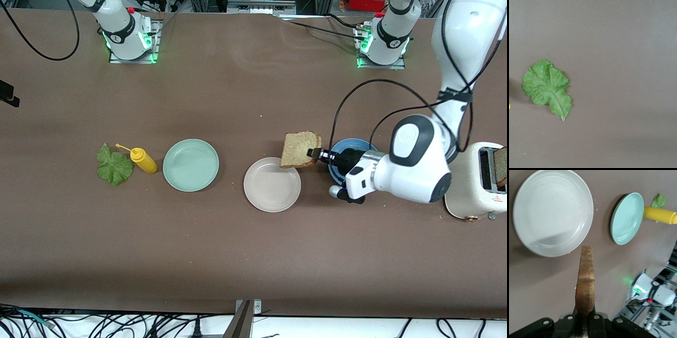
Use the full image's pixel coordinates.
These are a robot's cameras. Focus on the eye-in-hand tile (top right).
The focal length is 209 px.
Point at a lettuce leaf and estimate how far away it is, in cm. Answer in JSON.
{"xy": [547, 89], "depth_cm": 55.4}
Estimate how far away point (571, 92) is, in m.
0.57
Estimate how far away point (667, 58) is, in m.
0.53
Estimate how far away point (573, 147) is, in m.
0.60
